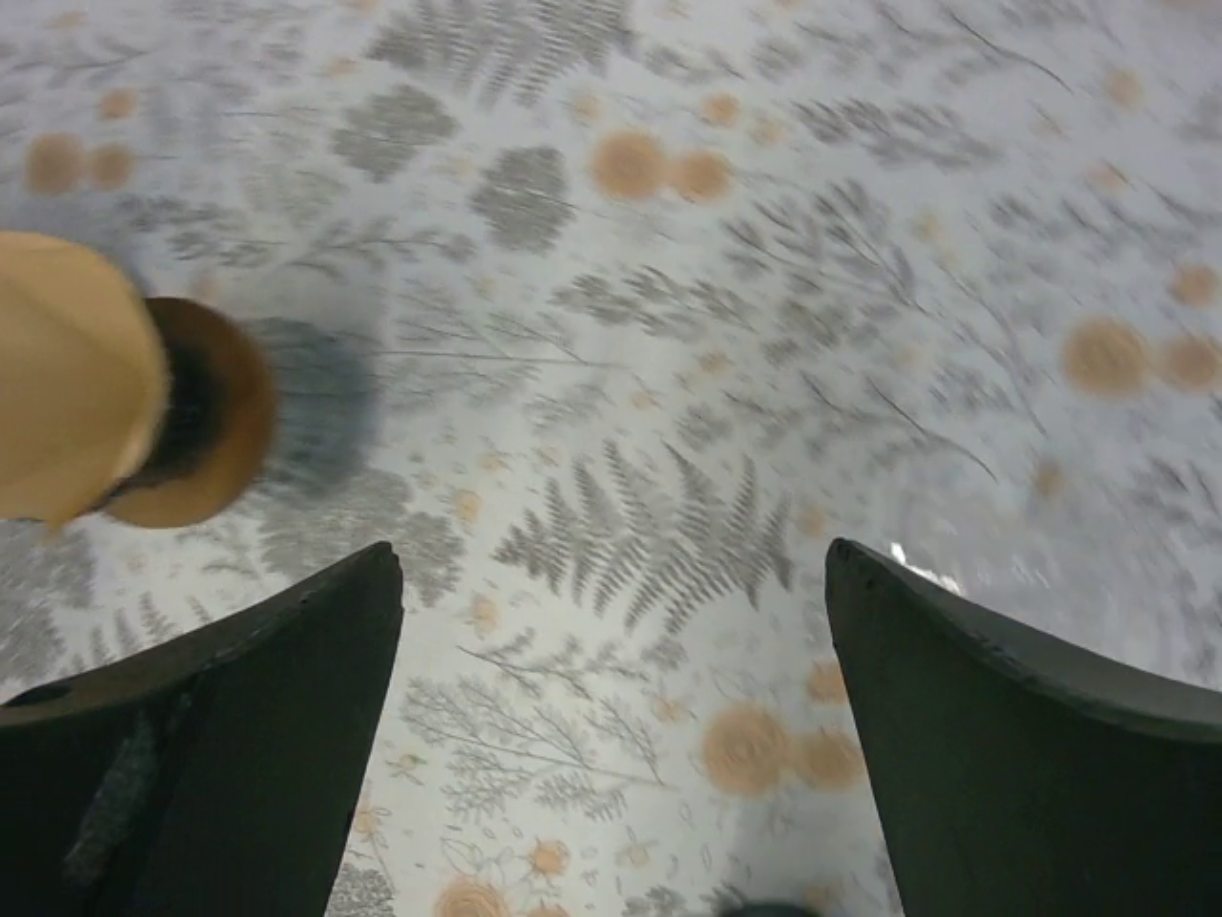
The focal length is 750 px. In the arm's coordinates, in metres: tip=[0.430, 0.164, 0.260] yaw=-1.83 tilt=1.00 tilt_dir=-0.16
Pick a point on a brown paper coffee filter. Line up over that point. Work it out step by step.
Brown paper coffee filter: at (83, 362)
Spot straight below the gripper: (687, 562)
Error right in the image ≈ -0.200 m
Error up in the image ≈ 0.072 m
Image right, in the arm's axes = (cos(yaw), sin(yaw)) = (cos(-1.83), sin(-1.83)) = (-0.256, -0.967)
Image up, in the arm's axes = (-sin(yaw), cos(yaw)) = (0.967, -0.256)
Move = error right × image right + error up × image up = -0.200 × (-0.256, -0.967) + 0.072 × (0.967, -0.256) = (0.121, 0.175) m
Goal = tip + move = (0.430, 0.164) + (0.121, 0.175) = (0.551, 0.339) m
Distance to move = √(0.121² + 0.175²) = 0.213 m
Lined up to begin with (within 0.02 m)? 0.213 ≥ 0.02, so no
